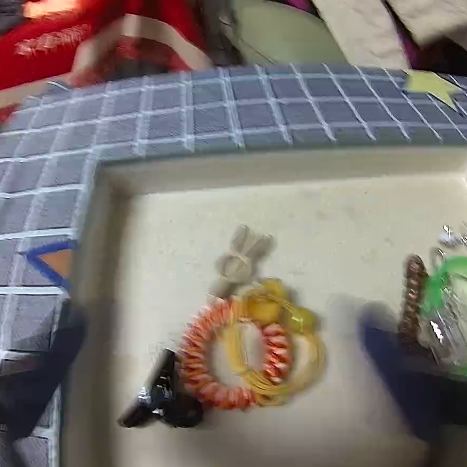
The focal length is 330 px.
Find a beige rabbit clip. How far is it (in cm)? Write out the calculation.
Position in the image: (234, 267)
Endpoints: (223, 255), (254, 273)
Size in pixels = sqrt((254 - 223)**2 + (273 - 255)**2) = 36 px
Actual size ~ 2.0 cm
Distance = focal length * actual size / size in pixels = 330 * 2.0 / 36 = 18.3 cm
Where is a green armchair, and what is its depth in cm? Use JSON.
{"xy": [270, 32], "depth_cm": 56.9}
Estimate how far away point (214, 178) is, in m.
0.214
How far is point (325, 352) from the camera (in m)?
0.148
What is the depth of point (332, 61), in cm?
50.8
